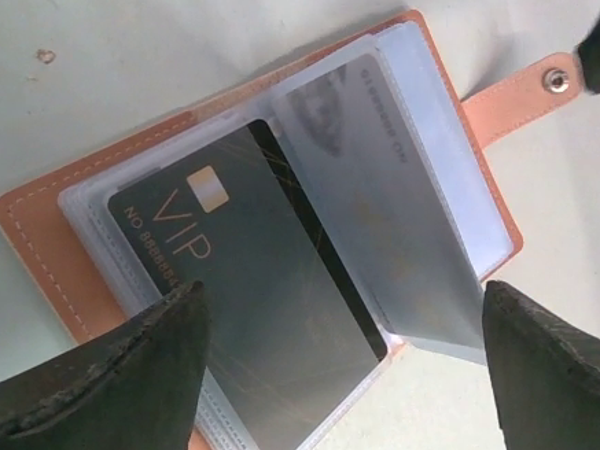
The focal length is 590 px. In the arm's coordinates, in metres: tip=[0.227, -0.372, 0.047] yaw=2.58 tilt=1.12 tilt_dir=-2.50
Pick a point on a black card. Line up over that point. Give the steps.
Black card: pixel (260, 280)
Where the gripper would land: (289, 297)
Gap right in the image: about -0.010 m
Gap up in the image: about 0.004 m
Image right, in the arm's axes = (cos(yaw), sin(yaw)) = (cos(2.58), sin(2.58)) = (-0.846, 0.533)
Image up, in the arm's axes = (-sin(yaw), cos(yaw)) = (-0.533, -0.846)
Move = gap right * image right + gap up * image up = -0.010 * (-0.846, 0.533) + 0.004 * (-0.533, -0.846) = (0.006, -0.009) m
New position = tip + move = (0.227, -0.372) + (0.006, -0.009) = (0.233, -0.381) m
Length of the move = sqrt(0.006^2 + (-0.009)^2) = 0.011 m
Lined up before the move (within 0.02 m)? 0.011 < 0.02, so yes
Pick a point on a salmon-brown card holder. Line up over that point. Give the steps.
Salmon-brown card holder: pixel (28, 222)
Where the gripper would land: (289, 297)
Gap right in the image: about -0.067 m
Gap up in the image: about 0.018 m
Image right, in the arm's axes = (cos(yaw), sin(yaw)) = (cos(2.58), sin(2.58)) = (-0.846, 0.533)
Image up, in the arm's axes = (-sin(yaw), cos(yaw)) = (-0.533, -0.846)
Move = gap right * image right + gap up * image up = -0.067 * (-0.846, 0.533) + 0.018 * (-0.533, -0.846) = (0.047, -0.051) m
New position = tip + move = (0.227, -0.372) + (0.047, -0.051) = (0.274, -0.423) m
Length of the move = sqrt(0.047^2 + (-0.051)^2) = 0.069 m
Lined up before the move (within 0.02 m)? 0.069 >= 0.02, so no
